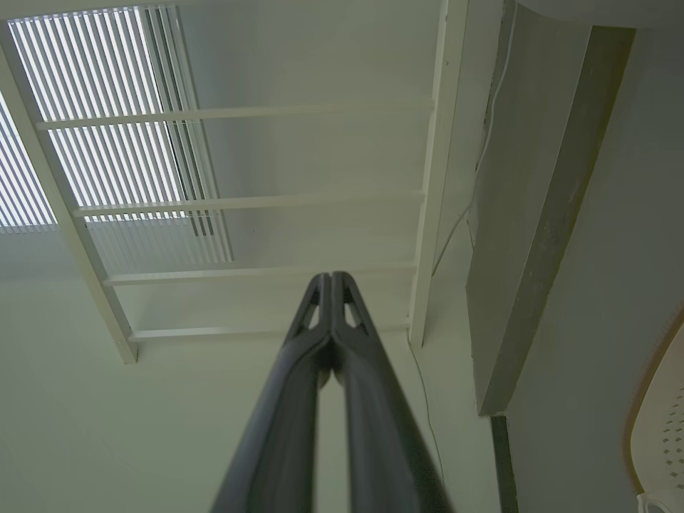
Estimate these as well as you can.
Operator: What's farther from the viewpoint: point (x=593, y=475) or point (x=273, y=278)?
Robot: point (x=273, y=278)
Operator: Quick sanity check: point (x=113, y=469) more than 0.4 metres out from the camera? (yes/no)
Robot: yes
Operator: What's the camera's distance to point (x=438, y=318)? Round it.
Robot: 1.06 metres
